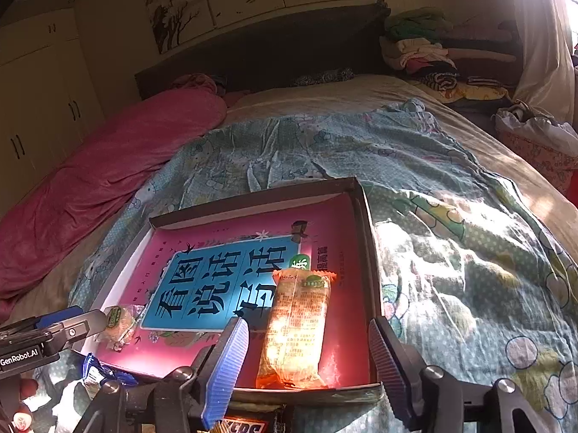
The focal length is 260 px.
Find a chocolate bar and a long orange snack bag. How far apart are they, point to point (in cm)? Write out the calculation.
Chocolate bar: at (250, 431), depth ~ 13.3 cm
Long orange snack bag: at (298, 331), depth ~ 15.7 cm
Gap in the image plane ~ 7.0 cm
Depth gap = 15.7 - 13.3 = 2.4 cm
Distance = sqrt(gap in the image plane**2 + depth gap**2) = sqrt(7.0**2 + 2.4**2) = 7.4 cm
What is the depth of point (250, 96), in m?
1.46
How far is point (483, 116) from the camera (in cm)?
107.0
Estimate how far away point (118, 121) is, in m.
0.60
